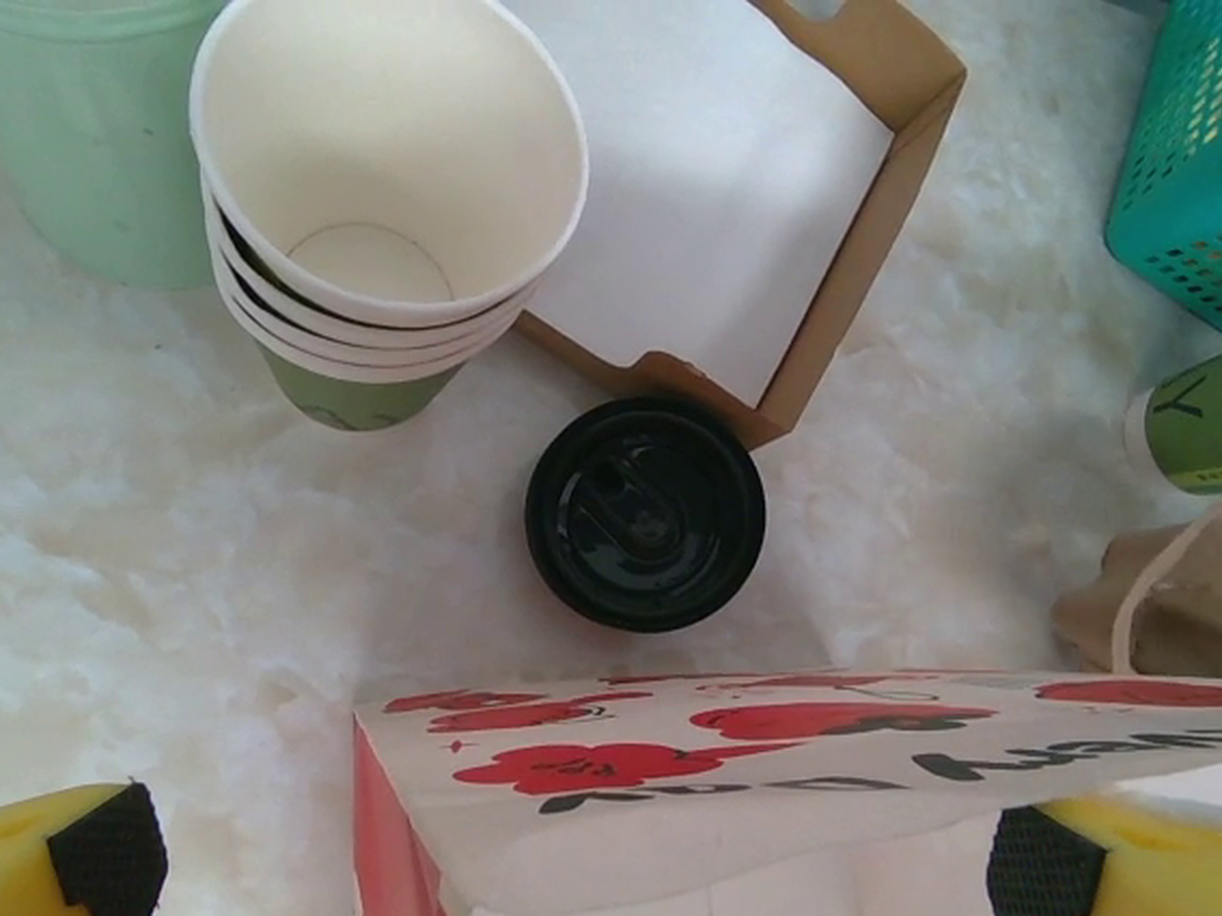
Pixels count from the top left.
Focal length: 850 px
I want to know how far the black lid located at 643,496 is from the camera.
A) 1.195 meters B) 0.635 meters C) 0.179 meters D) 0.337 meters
D)
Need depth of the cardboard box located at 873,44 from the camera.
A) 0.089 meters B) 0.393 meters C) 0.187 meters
B)
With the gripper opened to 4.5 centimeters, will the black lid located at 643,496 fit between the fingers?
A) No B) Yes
A)
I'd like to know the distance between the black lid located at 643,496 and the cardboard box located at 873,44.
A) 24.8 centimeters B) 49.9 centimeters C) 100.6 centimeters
A)
